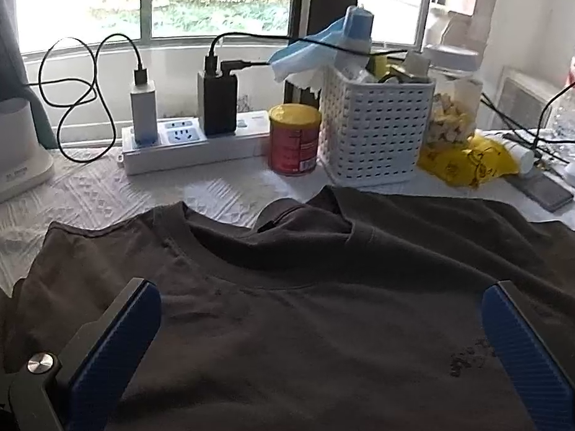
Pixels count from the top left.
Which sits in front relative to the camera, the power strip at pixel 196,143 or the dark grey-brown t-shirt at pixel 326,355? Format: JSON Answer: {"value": "dark grey-brown t-shirt"}
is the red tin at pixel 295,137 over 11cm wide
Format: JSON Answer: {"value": false}
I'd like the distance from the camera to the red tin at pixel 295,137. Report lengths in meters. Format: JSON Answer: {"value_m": 0.384}
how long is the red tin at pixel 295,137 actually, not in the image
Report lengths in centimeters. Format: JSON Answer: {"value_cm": 7.7}
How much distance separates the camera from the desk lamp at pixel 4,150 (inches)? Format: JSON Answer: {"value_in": 12.0}
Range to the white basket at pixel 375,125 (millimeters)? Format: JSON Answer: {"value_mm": 365}
